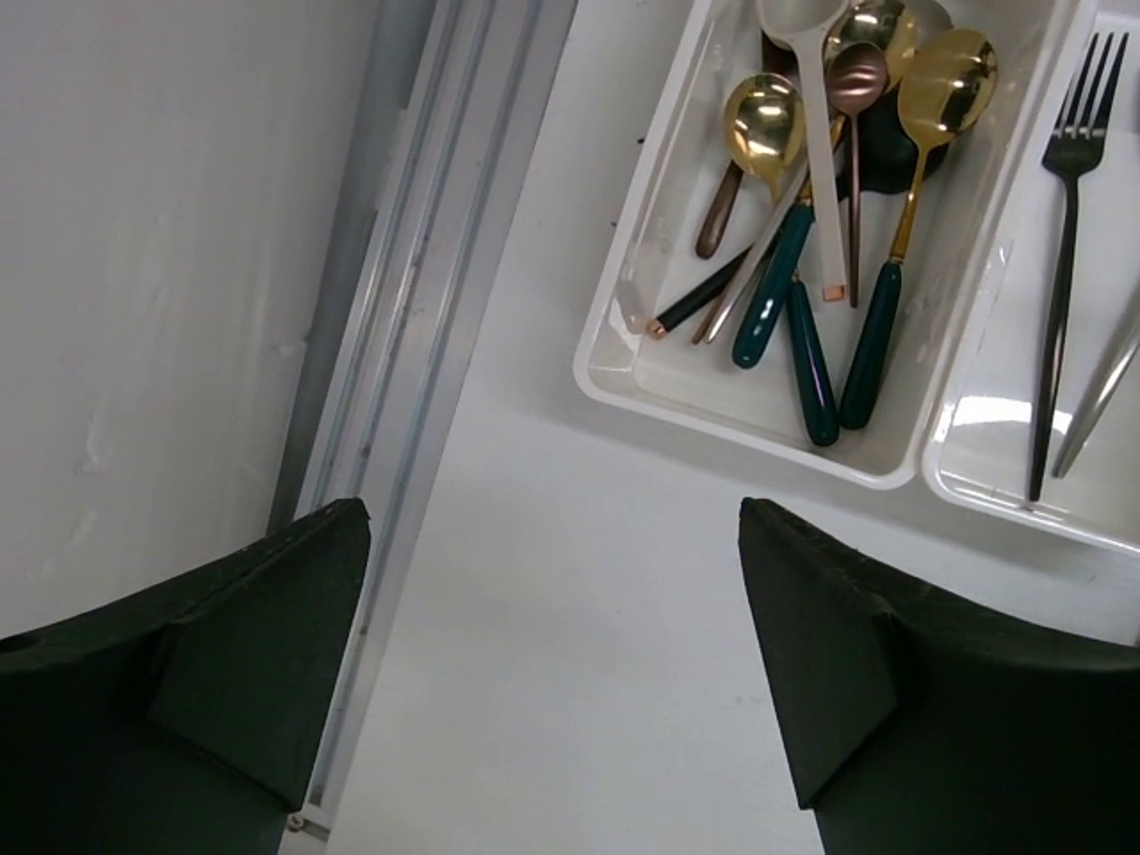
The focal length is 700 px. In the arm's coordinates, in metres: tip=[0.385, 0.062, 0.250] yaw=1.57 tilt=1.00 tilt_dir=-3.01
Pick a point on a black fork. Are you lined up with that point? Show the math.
Black fork: pixel (1074, 152)
Spot straight below the gripper: (654, 508)
Offset right in the image ≈ 0.206 m
Offset up in the image ≈ 0.167 m
Image right, in the arm's axes = (cos(yaw), sin(yaw)) = (cos(1.57), sin(1.57)) = (0.001, 1.000)
Image up, in the arm's axes = (-sin(yaw), cos(yaw)) = (-1.000, 0.001)
Move = offset right × image right + offset up × image up = 0.206 × (0.001, 1.000) + 0.167 × (-1.000, 0.001) = (-0.167, 0.206) m
Target = tip + move = (0.385, 0.062) + (-0.167, 0.206) = (0.218, 0.268) m
Length of the move = √((-0.167)² + 0.206²) = 0.265 m
Lined up (within 0.02 m)? 0.265 ≥ 0.02, so no
